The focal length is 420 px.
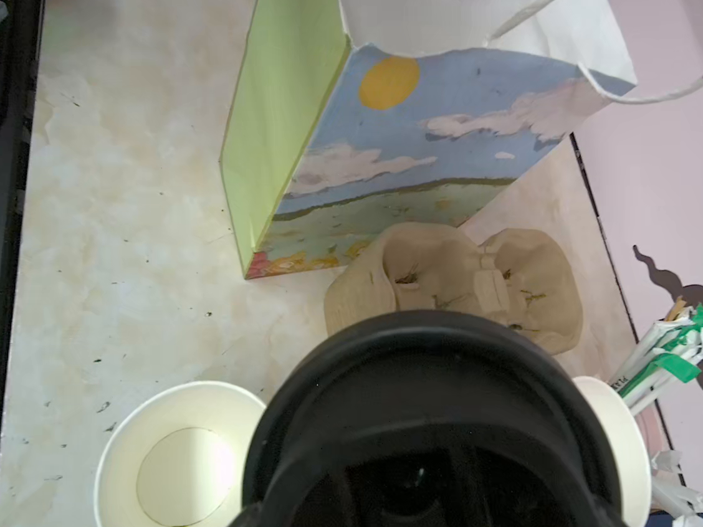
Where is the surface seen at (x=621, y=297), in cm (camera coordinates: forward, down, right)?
(64.2, 5.3, 46.2)

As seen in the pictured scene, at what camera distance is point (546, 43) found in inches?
8.29

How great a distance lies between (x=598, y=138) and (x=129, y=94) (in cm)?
68.9

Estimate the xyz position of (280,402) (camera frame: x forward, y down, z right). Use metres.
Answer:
(0.098, 0.030, -0.015)

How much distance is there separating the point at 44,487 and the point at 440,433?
32.4 cm

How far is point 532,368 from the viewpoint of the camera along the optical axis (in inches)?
3.34

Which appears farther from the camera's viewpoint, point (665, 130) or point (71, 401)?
point (665, 130)

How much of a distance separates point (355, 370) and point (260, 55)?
229 mm

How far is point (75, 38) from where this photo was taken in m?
0.42

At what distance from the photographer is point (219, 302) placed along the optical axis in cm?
38.0

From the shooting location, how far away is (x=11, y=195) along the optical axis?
1.180 ft

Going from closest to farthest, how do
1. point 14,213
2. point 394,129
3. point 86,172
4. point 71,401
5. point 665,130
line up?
point 394,129 → point 71,401 → point 14,213 → point 86,172 → point 665,130

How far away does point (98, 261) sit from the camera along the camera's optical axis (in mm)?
361

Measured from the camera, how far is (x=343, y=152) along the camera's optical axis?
0.24m

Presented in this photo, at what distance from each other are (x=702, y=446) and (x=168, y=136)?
77.0 cm

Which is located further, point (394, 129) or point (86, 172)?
point (86, 172)

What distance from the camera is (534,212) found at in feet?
1.93

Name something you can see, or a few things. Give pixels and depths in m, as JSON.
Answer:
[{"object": "lid", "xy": [426, 418], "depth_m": 0.072}]
